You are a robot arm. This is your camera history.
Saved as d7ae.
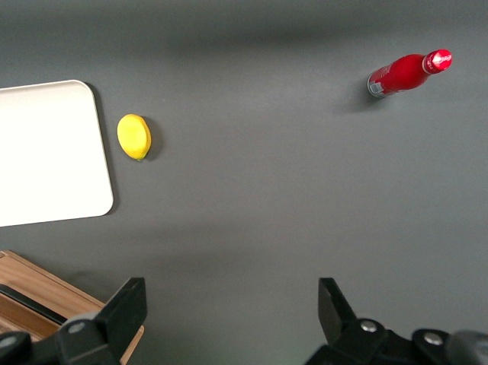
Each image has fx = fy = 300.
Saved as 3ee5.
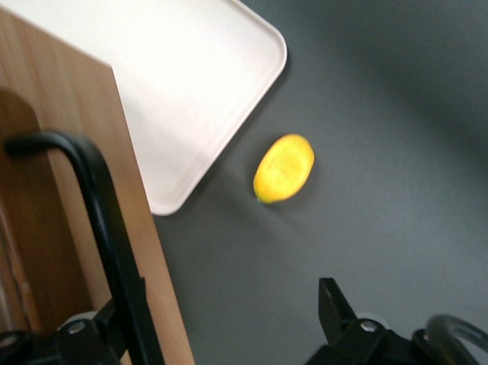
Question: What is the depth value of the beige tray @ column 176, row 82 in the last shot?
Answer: 14.3 inches

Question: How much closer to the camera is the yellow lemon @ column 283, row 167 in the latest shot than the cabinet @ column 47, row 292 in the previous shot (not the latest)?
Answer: 10.1 inches

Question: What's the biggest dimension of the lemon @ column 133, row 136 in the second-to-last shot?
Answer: 3.4 inches

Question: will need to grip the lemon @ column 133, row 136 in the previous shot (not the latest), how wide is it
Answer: 2.4 inches

